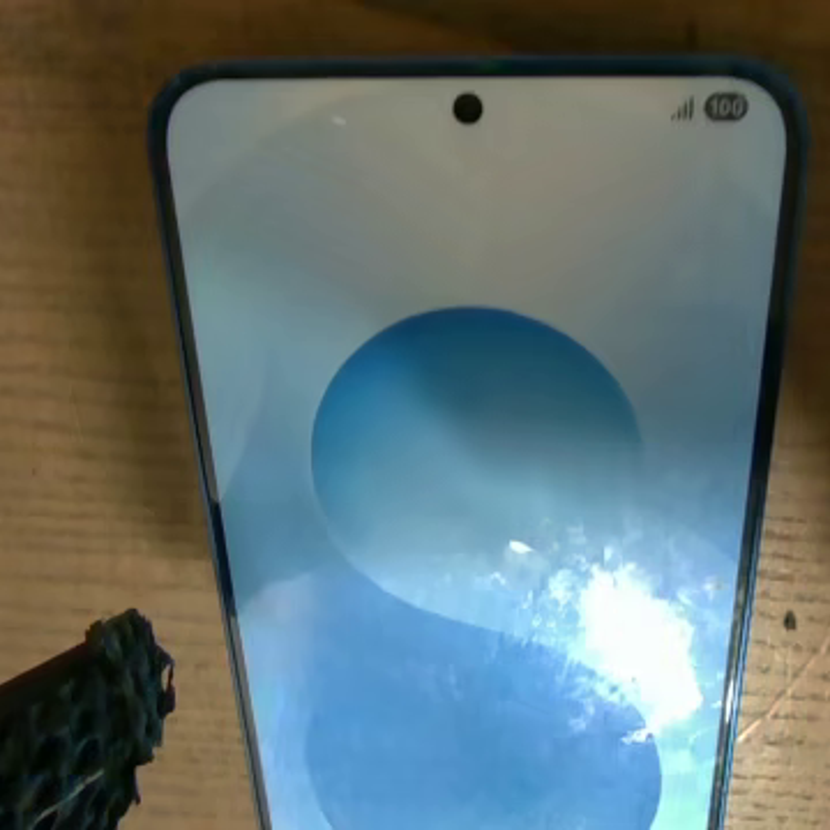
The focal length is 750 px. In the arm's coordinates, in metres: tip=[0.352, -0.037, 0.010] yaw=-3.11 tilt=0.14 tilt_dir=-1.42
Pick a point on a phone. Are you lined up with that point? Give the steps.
Phone: at (478, 238)
Where the gripper would land: (512, 627)
Offset right in the image: about -0.004 m
Offset up in the image: about 0.053 m
Image right, in the arm's axes = (cos(yaw), sin(yaw)) = (cos(-3.11), sin(-3.11)) = (-1.000, -0.032)
Image up, in the arm's axes = (-sin(yaw), cos(yaw)) = (0.032, -1.000)
Move = offset right * image right + offset up * image up = -0.004 * (-1.000, -0.032) + 0.053 * (0.032, -1.000) = (0.006, -0.053) m
New position = tip + move = (0.352, -0.037) + (0.006, -0.053) = (0.358, -0.090) m
Distance to move = sqrt(0.006^2 + (-0.053)^2) = 0.053 m
Lined up (within 0.02 m)? 0.053 >= 0.02, so no
